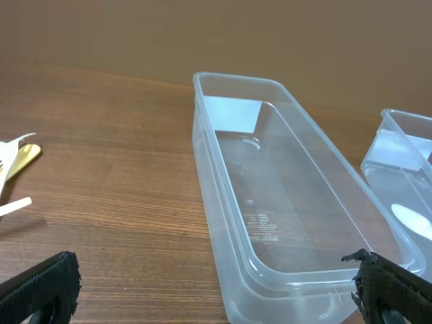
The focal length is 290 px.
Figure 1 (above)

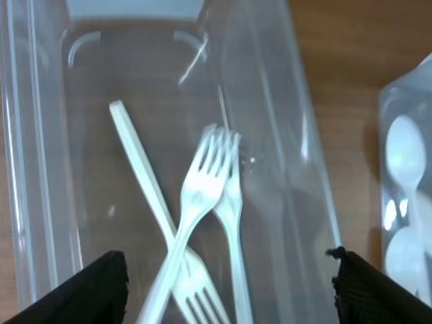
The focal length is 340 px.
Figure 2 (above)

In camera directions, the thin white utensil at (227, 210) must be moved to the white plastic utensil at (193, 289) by 2.3 cm left, 5.0 cm down and 1.7 cm back.
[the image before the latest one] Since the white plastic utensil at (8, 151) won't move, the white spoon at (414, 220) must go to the left in the image to meet it.
